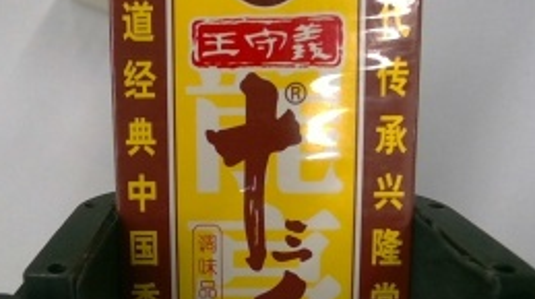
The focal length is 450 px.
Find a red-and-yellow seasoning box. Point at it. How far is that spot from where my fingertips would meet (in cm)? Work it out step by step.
Where the fingertips would meet: pixel (251, 227), depth ≈ 11.4 cm
Red-and-yellow seasoning box: pixel (265, 38), depth ≈ 7.6 cm
Ahead = object depth − fingertip depth = 7.6 − 11.4 = -3.8 cm
Right of the fingertips ≈ -0.1 cm
Down from the fingertips ≈ -3.5 cm
Total distance = √(ahead² + right² + down²) = √((-3.8)² + (-0.1)² + (-3.5)²) = 5.2 cm
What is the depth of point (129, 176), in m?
0.080
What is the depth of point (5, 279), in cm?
24.8
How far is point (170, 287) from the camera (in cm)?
8.2
